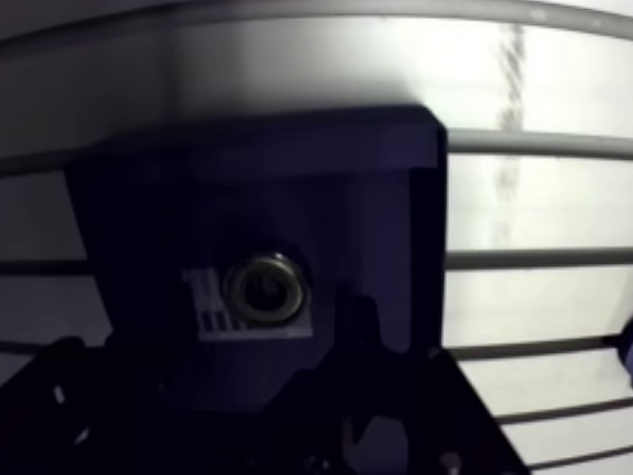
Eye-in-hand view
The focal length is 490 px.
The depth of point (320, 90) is 16.4 cm.
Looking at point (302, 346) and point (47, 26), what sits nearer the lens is point (47, 26).
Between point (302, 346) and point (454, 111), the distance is 11.3 cm.
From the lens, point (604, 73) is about 15.3 cm away.
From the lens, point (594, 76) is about 15.4 cm away.
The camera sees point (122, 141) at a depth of 16.1 cm.
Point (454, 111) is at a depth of 16.5 cm.
